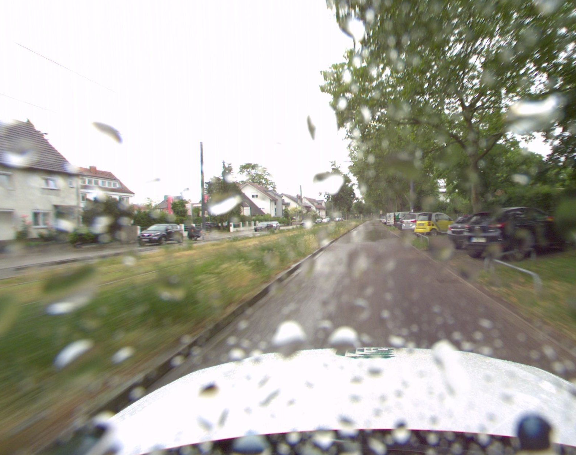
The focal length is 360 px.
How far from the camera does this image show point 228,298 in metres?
6.25

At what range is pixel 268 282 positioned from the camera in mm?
7992

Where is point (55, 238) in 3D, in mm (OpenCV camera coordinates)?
(-17052, 725, 31277)

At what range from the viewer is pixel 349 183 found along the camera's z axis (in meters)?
40.3

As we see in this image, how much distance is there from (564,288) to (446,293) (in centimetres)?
198

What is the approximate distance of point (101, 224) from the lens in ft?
101

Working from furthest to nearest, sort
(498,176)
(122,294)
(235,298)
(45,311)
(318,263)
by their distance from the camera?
(498,176) → (318,263) → (235,298) → (122,294) → (45,311)

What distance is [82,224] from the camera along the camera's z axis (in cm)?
3425

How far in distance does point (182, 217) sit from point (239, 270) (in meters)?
36.8

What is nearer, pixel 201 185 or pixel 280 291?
pixel 280 291

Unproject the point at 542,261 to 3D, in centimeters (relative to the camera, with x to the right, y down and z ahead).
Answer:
(631, 85, 778)

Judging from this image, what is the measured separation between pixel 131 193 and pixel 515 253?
75.1m

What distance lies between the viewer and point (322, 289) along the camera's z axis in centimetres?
737

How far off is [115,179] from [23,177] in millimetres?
43213

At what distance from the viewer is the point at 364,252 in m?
14.2

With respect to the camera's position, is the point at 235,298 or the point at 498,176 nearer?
the point at 235,298

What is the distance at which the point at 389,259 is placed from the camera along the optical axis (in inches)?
459

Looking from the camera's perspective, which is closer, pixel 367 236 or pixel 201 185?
pixel 367 236

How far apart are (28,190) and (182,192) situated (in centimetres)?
1573

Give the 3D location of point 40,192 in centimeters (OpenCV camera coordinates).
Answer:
(-1841, -278, 3182)

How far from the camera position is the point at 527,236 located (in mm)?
9241

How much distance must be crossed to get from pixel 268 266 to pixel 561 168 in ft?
37.5

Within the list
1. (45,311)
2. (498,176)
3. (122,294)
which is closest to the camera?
(45,311)
